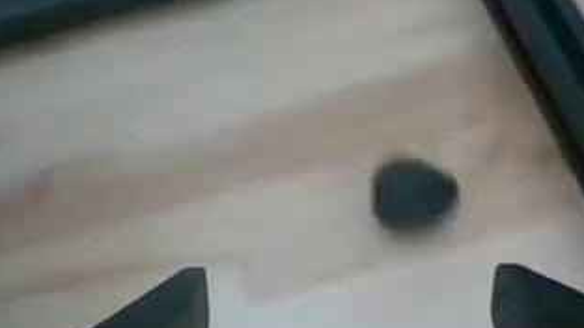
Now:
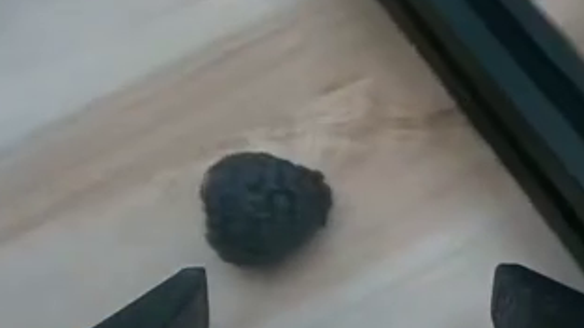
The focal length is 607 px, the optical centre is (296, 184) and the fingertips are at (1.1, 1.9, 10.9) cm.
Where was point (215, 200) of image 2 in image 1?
[379, 185]
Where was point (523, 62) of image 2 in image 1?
out of view
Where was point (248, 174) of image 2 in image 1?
[404, 173]
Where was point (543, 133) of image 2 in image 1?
out of view
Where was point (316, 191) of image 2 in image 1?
[448, 191]
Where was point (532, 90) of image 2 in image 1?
out of view
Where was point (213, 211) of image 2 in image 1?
[378, 192]
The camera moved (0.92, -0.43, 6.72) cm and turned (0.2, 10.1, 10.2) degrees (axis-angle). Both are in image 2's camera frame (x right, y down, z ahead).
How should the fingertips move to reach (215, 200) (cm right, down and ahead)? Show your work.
Same point in image 1: (379, 185)
Lens distortion: small
Without the rotation = (379, 185) rotated by (-0.2, -10.1, -10.2) degrees = (271, 182)
Shift in x = 271 - 215 = 56 px
Pixels from centre = 271 - 296 = -25 px
Depth = (focal length * move right - pixels from centre * move ahead) / shift = (607 * 0.92 - (-25) * 6.72) / 56 = (558.44 - (-168)) / 56 = 726.44 / 56 = 13.0 cm
Right of the camera = (x - centre x) * depth / focal length = (215 - 296) * 13.0 / 607 = -1.7 cm
Down from the camera = (y - centre y) * depth / focal length = (200 - 184) * 13.0 / 607 = 0.3 cm
Offset = (right, down, depth) - fingertips = (-1.7, 0.3, 13.0) - (1.1, 1.9, 10.9) = (-2.8, -1.6, 2.1) cm
Between the fingers? no
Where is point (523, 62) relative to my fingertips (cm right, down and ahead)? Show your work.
Same point in image 1: out of view, so can't triangulate
Depth ~ 12.9 cm
Right of the camera = (x - centre x) * depth / focal length = (523 - 296) * 12.9 / 607 = 4.8 cm
Down from the camera = (y - centre y) * depth / focal length = (62 - 184) * 12.9 / 607 = -2.6 cm
Offset = (right, down, depth) - fingertips = (4.8, -2.6, 12.9) - (1.1, 1.9, 10.9) = (3.7, -4.5, 2.0) cm
Between the fingers? no
